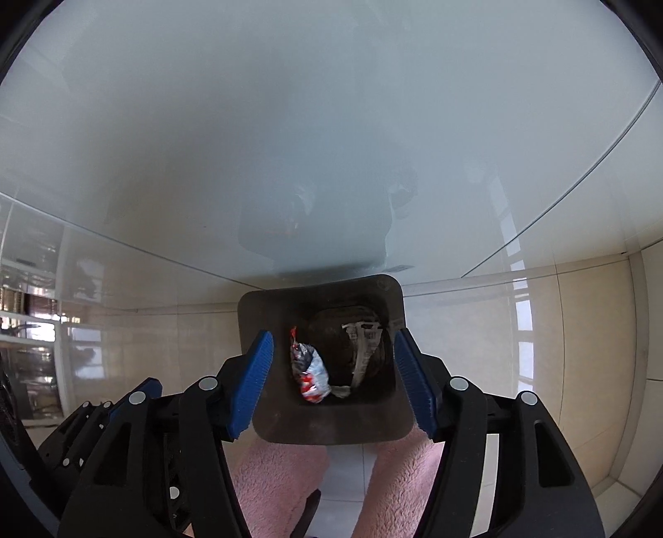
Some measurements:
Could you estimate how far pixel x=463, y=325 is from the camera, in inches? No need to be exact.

21

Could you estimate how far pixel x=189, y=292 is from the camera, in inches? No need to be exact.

17

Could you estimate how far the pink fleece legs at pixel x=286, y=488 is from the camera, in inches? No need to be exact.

11

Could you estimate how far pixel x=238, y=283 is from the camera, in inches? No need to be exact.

15

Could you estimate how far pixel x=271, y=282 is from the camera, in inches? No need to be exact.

15

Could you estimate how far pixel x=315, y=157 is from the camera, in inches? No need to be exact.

4

